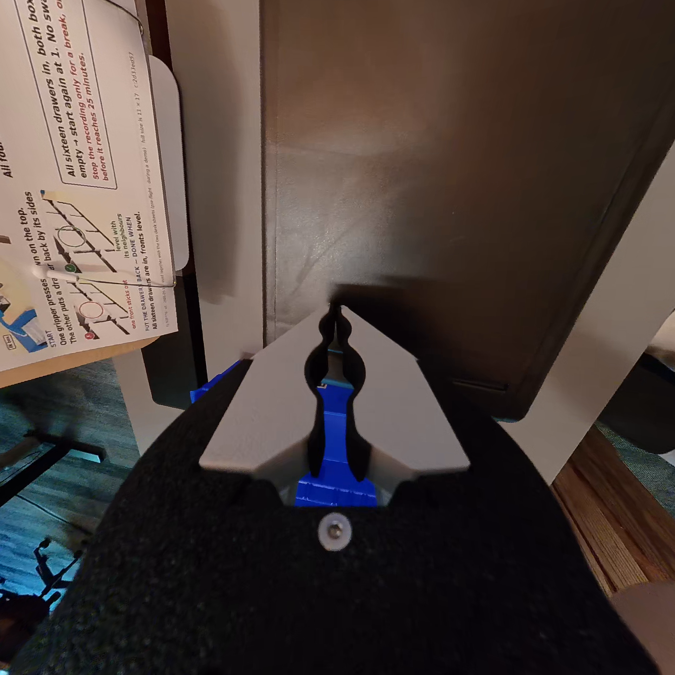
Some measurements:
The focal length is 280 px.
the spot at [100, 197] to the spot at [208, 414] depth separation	15.3 centimetres
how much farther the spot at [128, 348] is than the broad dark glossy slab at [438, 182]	17.9 centimetres
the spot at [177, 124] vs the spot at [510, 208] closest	the spot at [510, 208]
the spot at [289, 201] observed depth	13.3 centimetres
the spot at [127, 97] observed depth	21.2 centimetres
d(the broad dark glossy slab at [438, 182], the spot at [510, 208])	3.2 centimetres
